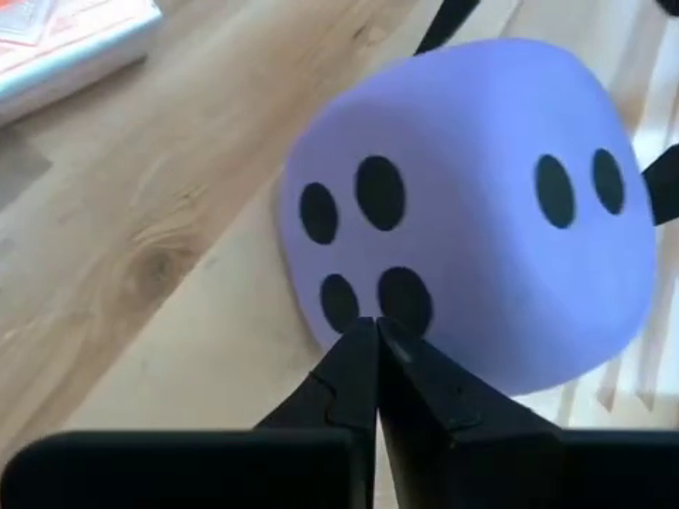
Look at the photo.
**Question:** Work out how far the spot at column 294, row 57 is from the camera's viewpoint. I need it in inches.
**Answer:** 6.4 in

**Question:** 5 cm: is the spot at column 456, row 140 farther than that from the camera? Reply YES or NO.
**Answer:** YES

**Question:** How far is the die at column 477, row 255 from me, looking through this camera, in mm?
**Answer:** 91 mm

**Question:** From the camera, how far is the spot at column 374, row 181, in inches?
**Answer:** 4.2 in

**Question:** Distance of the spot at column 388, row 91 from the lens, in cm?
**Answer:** 10.0 cm

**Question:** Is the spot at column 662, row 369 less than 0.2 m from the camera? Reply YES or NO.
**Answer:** NO

